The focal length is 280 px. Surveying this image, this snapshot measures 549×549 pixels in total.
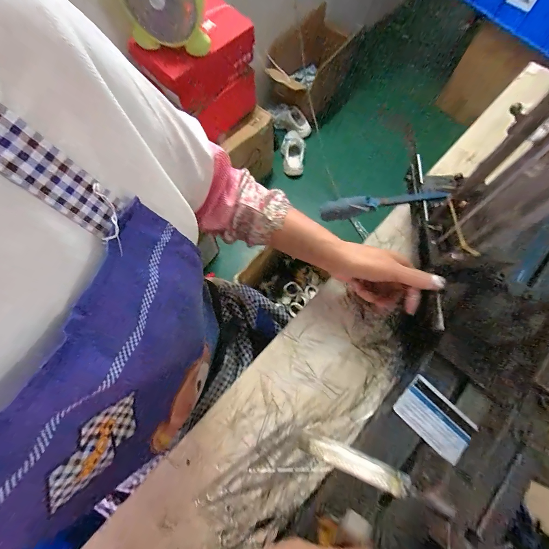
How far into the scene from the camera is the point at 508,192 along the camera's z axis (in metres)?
0.25

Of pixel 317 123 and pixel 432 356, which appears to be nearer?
pixel 432 356

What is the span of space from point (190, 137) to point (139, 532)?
18.16 inches

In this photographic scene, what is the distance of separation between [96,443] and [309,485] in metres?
0.26

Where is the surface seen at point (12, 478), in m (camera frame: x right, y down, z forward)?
(-0.150, 0.116, 0.160)

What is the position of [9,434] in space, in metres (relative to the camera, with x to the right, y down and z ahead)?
(-0.142, 0.086, 0.151)

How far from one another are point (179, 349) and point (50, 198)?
0.521ft

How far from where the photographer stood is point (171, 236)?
0.759ft

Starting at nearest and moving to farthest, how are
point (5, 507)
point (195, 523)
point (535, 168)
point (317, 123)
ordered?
1. point (5, 507)
2. point (535, 168)
3. point (195, 523)
4. point (317, 123)

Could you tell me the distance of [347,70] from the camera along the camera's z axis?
1073mm

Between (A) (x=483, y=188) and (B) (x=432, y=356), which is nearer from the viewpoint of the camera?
(A) (x=483, y=188)

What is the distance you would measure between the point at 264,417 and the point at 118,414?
0.20 m

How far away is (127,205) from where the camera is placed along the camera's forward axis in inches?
7.44

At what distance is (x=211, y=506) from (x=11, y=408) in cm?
29.0

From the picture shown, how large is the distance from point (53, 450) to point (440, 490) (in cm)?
27.1

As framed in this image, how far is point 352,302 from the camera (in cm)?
41.9

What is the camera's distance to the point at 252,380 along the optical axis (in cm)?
38.7

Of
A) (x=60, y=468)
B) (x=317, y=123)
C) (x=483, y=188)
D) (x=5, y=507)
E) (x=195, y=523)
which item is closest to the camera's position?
(x=5, y=507)

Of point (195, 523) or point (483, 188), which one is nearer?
point (483, 188)

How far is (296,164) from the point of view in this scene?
4.381 ft

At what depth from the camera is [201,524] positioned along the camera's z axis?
333 mm

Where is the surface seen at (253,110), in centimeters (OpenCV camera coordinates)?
(-8.0, -61.7, 105.7)

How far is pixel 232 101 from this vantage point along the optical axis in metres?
1.04
